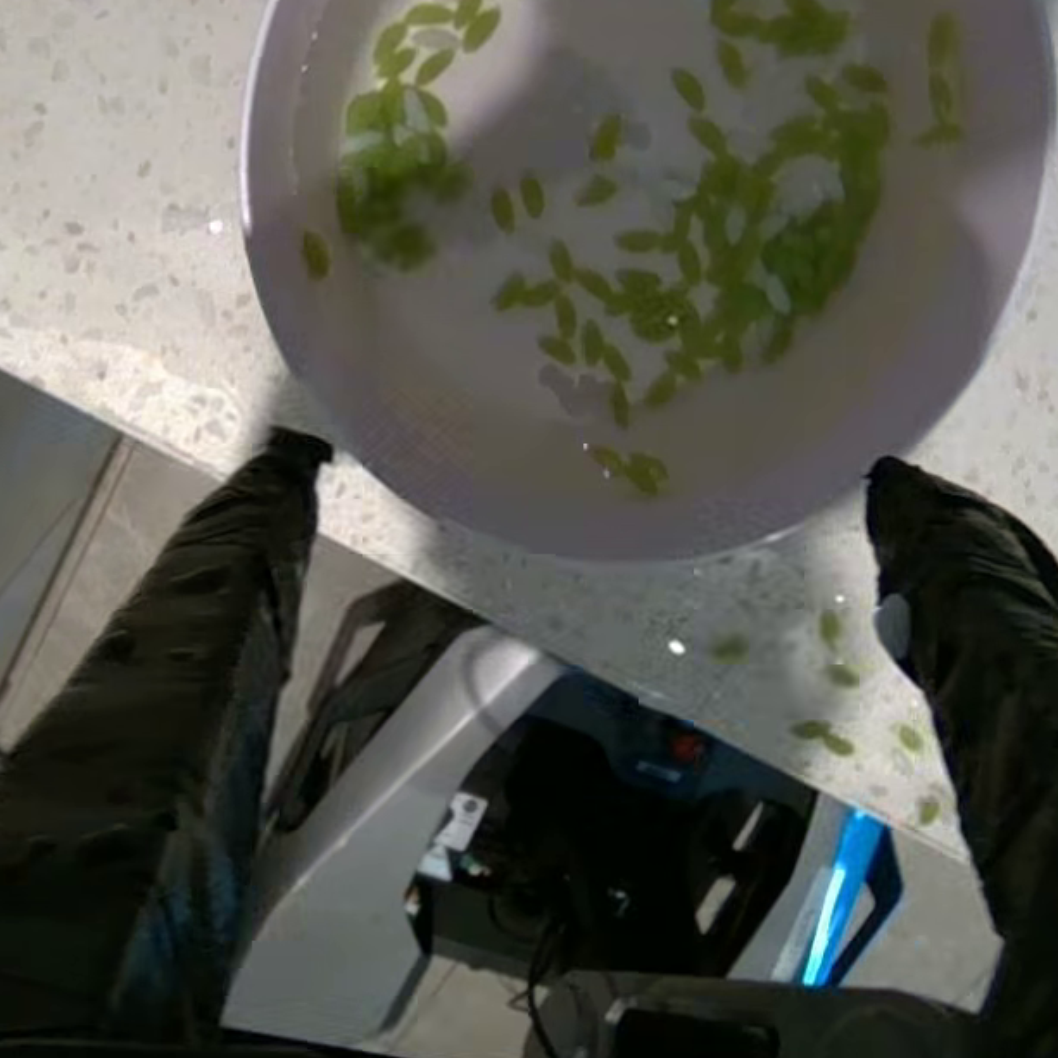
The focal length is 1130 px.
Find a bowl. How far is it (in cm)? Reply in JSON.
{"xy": [653, 440], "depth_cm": 20.9}
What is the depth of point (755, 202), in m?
0.20
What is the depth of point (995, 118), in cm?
17.5
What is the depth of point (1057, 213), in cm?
21.8
